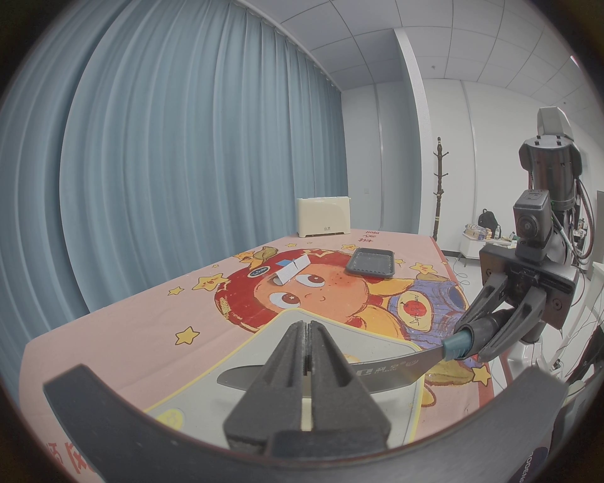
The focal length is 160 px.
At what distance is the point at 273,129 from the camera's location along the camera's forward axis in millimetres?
1229

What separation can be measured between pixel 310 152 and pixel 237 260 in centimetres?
167.6

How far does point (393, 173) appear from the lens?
2.362 meters

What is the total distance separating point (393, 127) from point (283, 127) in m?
2.023

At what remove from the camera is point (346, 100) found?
2347 millimetres

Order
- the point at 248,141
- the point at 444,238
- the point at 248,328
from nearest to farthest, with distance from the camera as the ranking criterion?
1. the point at 248,328
2. the point at 248,141
3. the point at 444,238

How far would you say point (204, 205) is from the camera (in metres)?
0.878

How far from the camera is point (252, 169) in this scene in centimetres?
114.1

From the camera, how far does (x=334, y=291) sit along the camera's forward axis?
293mm

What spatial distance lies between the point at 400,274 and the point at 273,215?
3.884 feet

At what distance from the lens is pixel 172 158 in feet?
2.192

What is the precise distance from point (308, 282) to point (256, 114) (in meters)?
1.354

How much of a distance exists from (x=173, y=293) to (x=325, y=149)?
2.294 m

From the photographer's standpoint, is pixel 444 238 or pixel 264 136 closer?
pixel 264 136

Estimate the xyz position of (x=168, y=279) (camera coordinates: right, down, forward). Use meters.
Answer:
(-0.702, 0.205, 0.704)

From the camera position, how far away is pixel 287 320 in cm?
22.1

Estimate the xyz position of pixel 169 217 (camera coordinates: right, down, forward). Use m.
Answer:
(-0.686, -0.124, 0.702)

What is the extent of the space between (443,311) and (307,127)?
201.2 cm

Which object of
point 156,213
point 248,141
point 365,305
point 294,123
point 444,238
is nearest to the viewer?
point 365,305

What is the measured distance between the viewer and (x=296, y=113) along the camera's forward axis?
4.747 feet

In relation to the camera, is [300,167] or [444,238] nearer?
[300,167]

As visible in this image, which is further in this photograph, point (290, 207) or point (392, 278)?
point (290, 207)

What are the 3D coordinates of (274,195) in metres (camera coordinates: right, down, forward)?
(-0.225, -0.386, 1.350)
